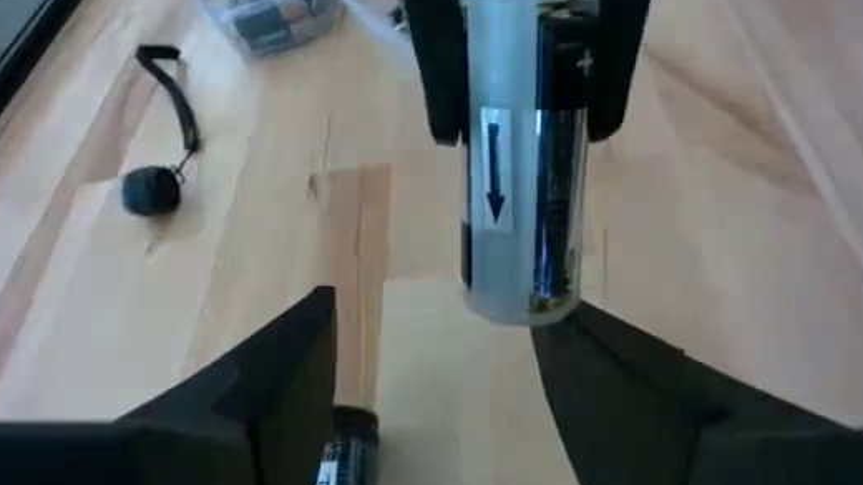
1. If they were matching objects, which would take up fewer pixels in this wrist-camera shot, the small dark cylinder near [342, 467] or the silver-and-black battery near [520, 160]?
the small dark cylinder
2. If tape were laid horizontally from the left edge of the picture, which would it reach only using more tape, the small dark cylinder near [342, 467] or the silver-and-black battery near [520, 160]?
the silver-and-black battery
